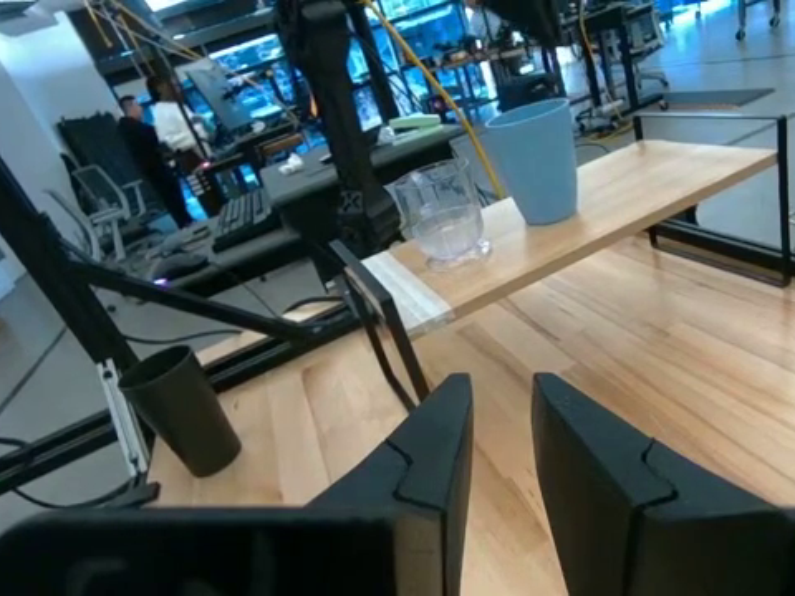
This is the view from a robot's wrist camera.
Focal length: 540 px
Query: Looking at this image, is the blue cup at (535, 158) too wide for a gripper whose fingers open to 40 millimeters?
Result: yes
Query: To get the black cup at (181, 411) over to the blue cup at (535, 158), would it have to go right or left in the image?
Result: right
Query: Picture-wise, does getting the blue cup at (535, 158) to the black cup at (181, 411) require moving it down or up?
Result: down
